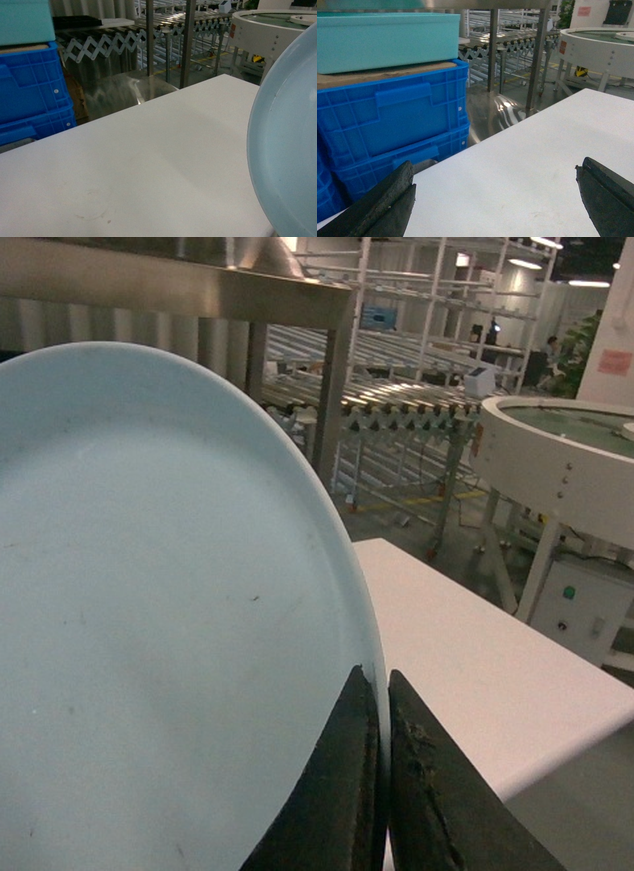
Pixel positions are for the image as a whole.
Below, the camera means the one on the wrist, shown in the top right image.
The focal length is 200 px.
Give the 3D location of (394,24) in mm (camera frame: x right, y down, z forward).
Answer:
(-171, -199, 400)

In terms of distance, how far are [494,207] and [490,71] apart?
1.21m

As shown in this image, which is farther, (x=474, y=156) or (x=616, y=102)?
(x=616, y=102)

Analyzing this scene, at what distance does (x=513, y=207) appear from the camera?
0.37 metres

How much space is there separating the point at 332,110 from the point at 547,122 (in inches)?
21.95

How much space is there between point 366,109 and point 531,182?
356mm

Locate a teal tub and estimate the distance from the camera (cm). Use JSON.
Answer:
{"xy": [387, 40], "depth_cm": 40.8}

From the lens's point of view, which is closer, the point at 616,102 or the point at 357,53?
the point at 357,53

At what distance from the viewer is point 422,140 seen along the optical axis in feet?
1.55

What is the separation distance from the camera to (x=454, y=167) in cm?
46.1

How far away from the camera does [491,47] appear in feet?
4.54

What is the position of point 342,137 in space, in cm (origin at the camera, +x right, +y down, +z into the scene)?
(-25.2, 2.7, 36.5)

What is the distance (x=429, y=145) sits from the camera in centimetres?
48.0

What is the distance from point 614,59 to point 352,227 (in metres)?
1.88

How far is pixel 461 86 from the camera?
1.565ft

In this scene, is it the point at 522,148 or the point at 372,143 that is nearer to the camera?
the point at 372,143

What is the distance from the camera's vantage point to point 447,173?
44.3 centimetres

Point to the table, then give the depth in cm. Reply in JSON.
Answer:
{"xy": [525, 168], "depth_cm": 45.9}

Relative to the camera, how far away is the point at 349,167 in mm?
385
